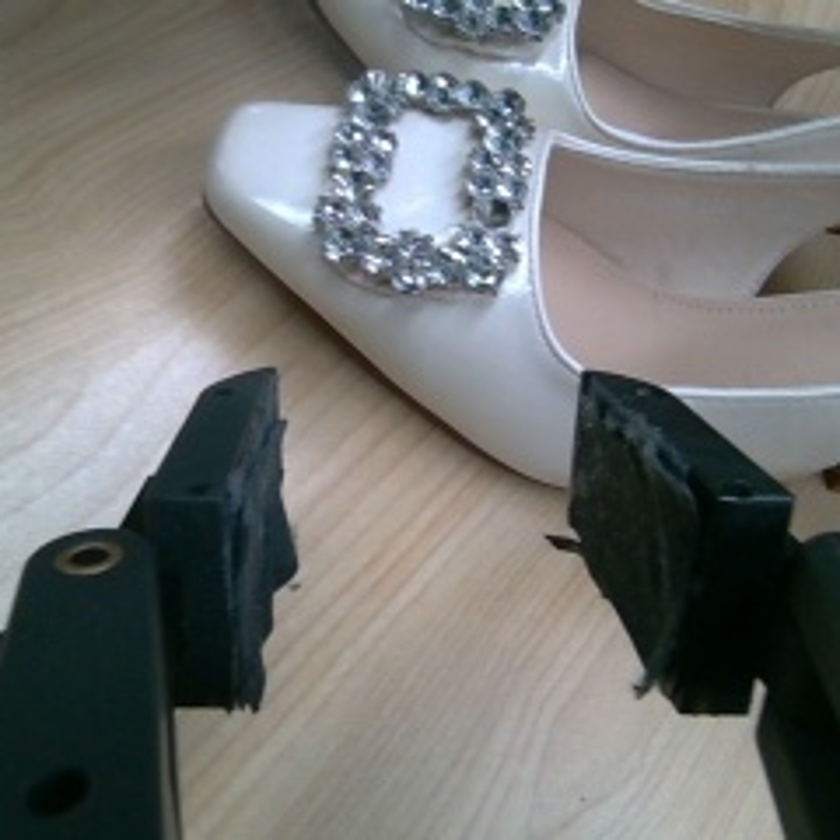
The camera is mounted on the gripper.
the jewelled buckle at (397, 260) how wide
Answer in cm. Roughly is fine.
4
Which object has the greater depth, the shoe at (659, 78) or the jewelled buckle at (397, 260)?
shoe
